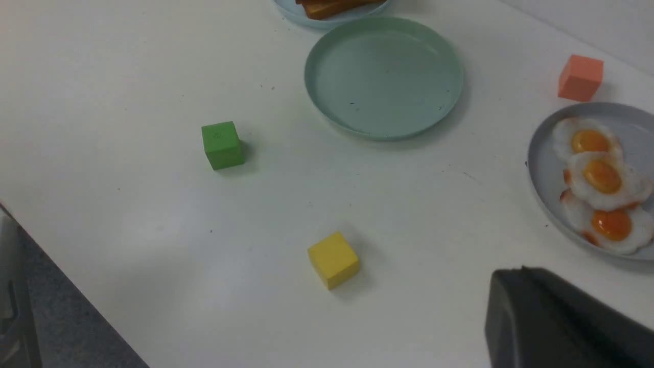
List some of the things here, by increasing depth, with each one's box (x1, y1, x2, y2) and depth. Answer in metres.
1. yellow cube: [308, 232, 360, 290], 0.424 m
2. fried egg: [560, 190, 654, 255], 0.457 m
3. fried egg: [564, 152, 652, 211], 0.472 m
4. green cube: [202, 121, 245, 170], 0.487 m
5. fried egg: [553, 117, 623, 162], 0.512 m
6. orange cube: [558, 55, 604, 102], 0.519 m
7. gray plate: [527, 103, 654, 261], 0.521 m
8. light green plate: [305, 17, 464, 141], 0.567 m

